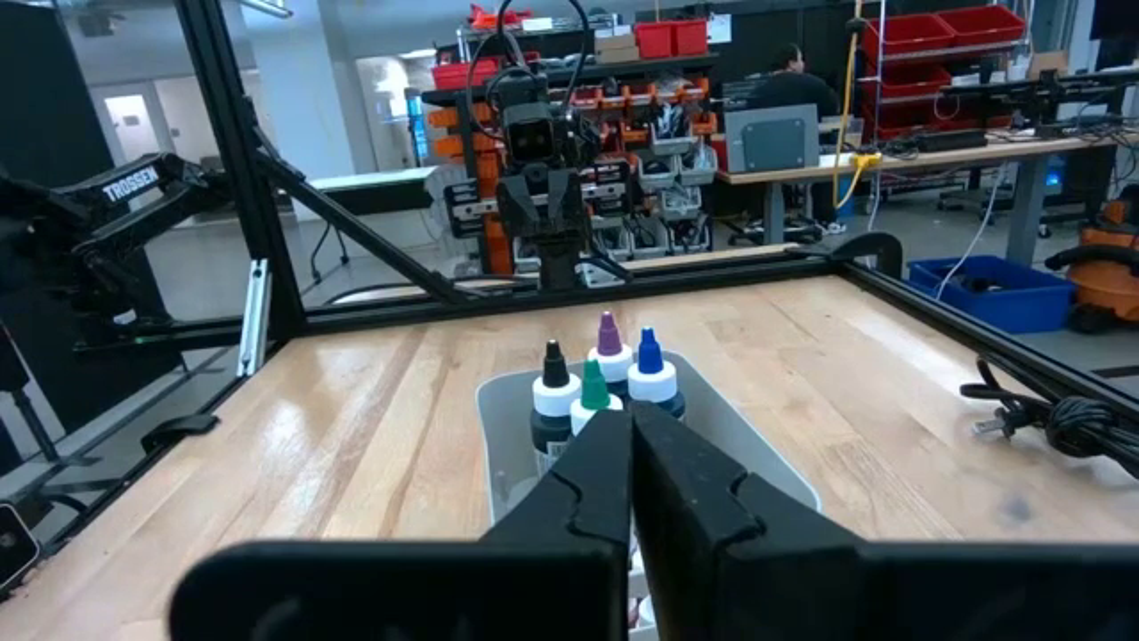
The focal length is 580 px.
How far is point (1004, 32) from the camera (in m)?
3.497
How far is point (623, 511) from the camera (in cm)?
6.5
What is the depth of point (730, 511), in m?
0.063
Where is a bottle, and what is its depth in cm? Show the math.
Pixel: (654, 373)
Edge pixels: (628, 384), (676, 369)
Apparent size = √((676 − 628)² + (384 − 369)²) = 50 px
Physical size ≈ 2.8 cm
Depth = focal length × physical size ÷ apparent size = 580 × 2.8 ÷ 50 = 32.5 cm
